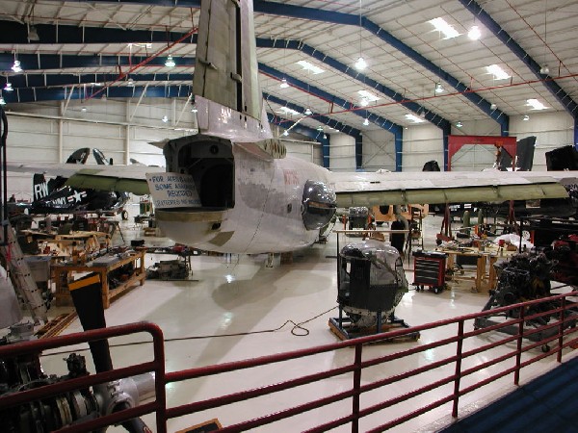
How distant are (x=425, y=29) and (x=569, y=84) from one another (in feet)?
35.5

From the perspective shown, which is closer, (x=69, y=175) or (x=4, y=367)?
(x=4, y=367)

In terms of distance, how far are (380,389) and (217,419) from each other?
2.10 meters

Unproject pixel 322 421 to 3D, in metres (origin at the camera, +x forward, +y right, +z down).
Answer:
(4.13, 0.37, 2.28)

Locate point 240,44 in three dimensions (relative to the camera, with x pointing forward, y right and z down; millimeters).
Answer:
(6320, -824, -2912)

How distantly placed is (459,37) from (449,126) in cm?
1533

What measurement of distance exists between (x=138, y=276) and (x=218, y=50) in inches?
224

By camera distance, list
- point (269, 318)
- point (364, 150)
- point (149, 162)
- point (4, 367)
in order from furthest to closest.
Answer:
point (364, 150), point (149, 162), point (269, 318), point (4, 367)

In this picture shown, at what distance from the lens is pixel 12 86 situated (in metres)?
20.8

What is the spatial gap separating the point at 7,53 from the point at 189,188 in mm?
17732

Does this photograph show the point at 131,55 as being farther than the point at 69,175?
Yes

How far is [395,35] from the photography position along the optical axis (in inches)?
793

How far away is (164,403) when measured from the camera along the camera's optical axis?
2.25 m

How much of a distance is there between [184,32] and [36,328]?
15172 millimetres

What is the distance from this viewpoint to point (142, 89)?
2953 cm

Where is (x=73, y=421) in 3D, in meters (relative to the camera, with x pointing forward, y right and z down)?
(2.59, -1.50, 1.43)

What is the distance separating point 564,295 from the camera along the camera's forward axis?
4.87 metres

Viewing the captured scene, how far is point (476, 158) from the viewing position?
32.6m

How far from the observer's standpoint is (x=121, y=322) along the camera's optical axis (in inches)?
270

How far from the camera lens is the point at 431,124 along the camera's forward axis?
117ft

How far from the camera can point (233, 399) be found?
7.80ft

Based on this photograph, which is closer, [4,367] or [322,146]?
[4,367]

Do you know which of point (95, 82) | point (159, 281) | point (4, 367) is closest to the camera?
point (4, 367)
